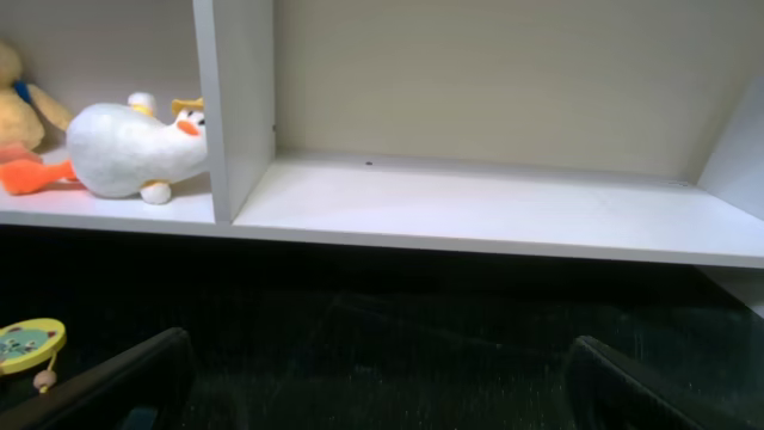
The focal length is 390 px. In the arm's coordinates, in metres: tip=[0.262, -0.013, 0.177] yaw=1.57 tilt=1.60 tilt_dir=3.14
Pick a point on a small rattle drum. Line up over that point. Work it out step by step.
Small rattle drum: pixel (30, 341)
Spot straight below the gripper: below the image
Error right in the image ≈ -0.247 m
Error up in the image ≈ 0.133 m
Image right, in the arm's axes = (cos(yaw), sin(yaw)) = (cos(1.57), sin(1.57)) = (0.001, 1.000)
Image up, in the arm's axes = (-sin(yaw), cos(yaw)) = (-1.000, 0.001)
Move = error right · image right + error up · image up = -0.247 · (0.001, 1.000) + 0.133 · (-1.000, 0.001) = (-0.133, -0.247) m
New position = tip + move = (0.262, -0.013) + (-0.133, -0.247) = (0.129, -0.260) m
Length of the move = √((-0.133)² + (-0.247)²) = 0.281 m
Already lined up (within 0.02 m)? 0.281 ≥ 0.02, so no
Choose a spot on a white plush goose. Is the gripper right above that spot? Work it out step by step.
White plush goose: pixel (133, 148)
Spot straight below the gripper: below the image
Error right in the image ≈ -0.195 m
Error up in the image ≈ 0.218 m
Image right, in the arm's axes = (cos(yaw), sin(yaw)) = (cos(1.57), sin(1.57)) = (0.001, 1.000)
Image up, in the arm's axes = (-sin(yaw), cos(yaw)) = (-1.000, 0.001)
Move = error right · image right + error up · image up = -0.195 · (0.001, 1.000) + 0.218 · (-1.000, 0.001) = (-0.218, -0.195) m
New position = tip + move = (0.262, -0.013) + (-0.218, -0.195) = (0.044, -0.208) m
Length of the move = √((-0.218)² + (-0.195)²) = 0.292 m
Lined up (within 0.02 m)? 0.292 ≥ 0.02, so no
